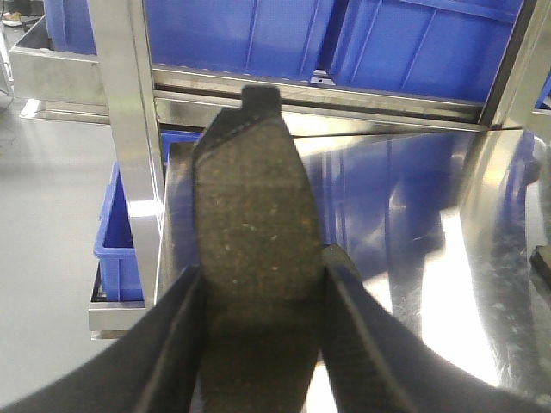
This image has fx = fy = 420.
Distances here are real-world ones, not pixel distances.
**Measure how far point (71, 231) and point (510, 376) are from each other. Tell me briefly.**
roughly 1620 millimeters

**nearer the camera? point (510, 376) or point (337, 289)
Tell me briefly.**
Point (337, 289) is closest.

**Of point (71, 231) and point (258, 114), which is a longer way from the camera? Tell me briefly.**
That would be point (71, 231).

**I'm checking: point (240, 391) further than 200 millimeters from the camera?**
no

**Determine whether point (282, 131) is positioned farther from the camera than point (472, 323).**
no

